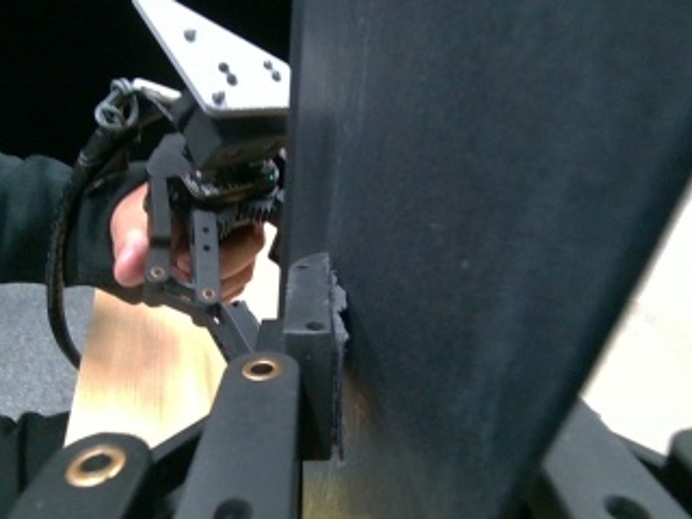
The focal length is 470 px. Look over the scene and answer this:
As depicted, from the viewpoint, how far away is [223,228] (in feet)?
0.725

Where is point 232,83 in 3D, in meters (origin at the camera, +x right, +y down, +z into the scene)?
(-0.048, -0.075, 0.196)

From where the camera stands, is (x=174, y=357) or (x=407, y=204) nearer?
(x=407, y=204)

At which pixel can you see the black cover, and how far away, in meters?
(470, 217), 0.053 meters

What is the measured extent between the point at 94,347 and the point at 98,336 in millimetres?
12

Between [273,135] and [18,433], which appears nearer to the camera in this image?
[273,135]

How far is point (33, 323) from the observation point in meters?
1.215

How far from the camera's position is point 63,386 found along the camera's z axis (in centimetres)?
106.0

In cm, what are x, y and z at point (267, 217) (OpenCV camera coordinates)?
(-4.0, -2.1, 23.5)

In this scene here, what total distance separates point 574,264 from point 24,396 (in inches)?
50.00

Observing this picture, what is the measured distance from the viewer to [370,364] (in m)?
0.081

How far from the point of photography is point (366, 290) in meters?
0.085

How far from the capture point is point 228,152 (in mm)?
202

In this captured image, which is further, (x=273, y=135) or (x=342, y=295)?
(x=273, y=135)

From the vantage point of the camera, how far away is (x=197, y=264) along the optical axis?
206mm

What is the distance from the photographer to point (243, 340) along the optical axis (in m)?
0.202

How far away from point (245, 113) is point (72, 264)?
0.173 m
